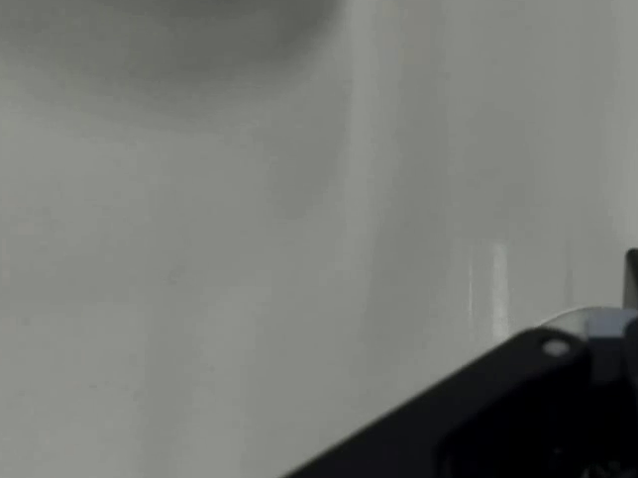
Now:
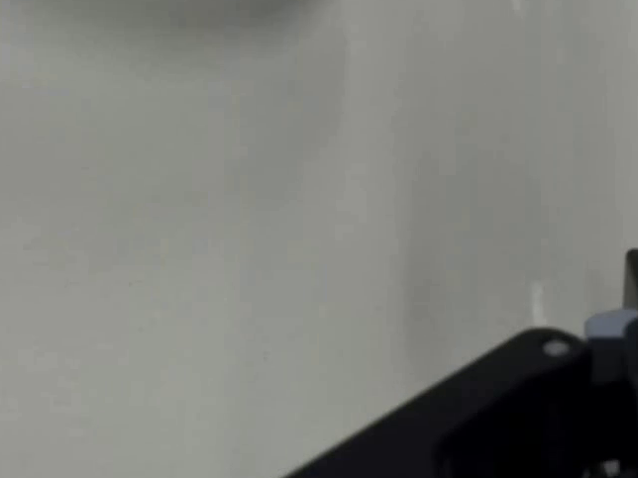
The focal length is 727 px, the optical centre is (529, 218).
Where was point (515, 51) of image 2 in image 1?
[531, 86]
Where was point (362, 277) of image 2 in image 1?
[361, 351]
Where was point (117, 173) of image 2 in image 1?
[94, 248]
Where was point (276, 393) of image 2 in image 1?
out of view
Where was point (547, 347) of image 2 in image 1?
on the gripper
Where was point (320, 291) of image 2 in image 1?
[316, 371]
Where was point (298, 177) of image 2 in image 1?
[297, 241]
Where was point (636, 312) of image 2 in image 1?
on the gripper
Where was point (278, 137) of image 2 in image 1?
[277, 195]
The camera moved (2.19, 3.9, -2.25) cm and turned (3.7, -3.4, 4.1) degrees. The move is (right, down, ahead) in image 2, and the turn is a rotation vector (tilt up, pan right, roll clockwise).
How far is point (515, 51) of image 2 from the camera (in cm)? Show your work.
In image 1: (531, 86)
Lens distortion: small
Without the rotation = (531, 86) rotated by (-3.7, 3.4, -4.1) degrees = (566, 132)
Disparity in y = 132 − 51 = 81 px
Pixels from centre = 132 − 218 = -86 px
Depth = (focal length × move down − pixels from centre × move ahead) / disparity = (727 × 3.9 − (-86) × (-2.25)) / 81 = (2835.3 − 193.5) / 81 = 2641.8 / 81 = 32.6 cm
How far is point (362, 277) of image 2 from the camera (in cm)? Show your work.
In image 1: (361, 351)
Lens distortion: small
Without the rotation = (361, 351) rotated by (-3.7, 3.4, -4.1) degrees = (415, 409)
Disparity in y = 409 − 277 = 132 px
Pixels from centre = 409 − 218 = 191 px
Depth = (focal length × move down − pixels from centre × move ahead) / disparity = (727 × 3.9 − 191 × (-2.25)) / 132 = (2835.3 − (-429.75)) / 132 = 3265.05 / 132 = 24.7 cm
